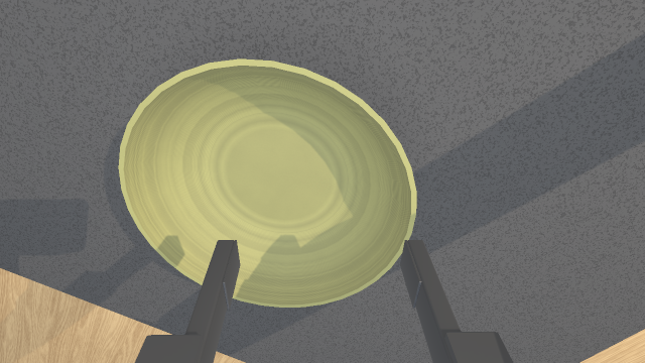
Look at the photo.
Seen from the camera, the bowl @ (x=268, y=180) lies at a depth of 245 millimetres.
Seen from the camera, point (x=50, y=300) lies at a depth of 1492 millimetres.
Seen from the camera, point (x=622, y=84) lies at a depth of 194 millimetres.
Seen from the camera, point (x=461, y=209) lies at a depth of 249 millimetres.
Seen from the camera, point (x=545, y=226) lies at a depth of 250 millimetres.
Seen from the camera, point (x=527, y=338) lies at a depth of 319 millimetres.
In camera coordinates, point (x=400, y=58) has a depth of 197 millimetres.
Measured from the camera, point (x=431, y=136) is 221 millimetres away.
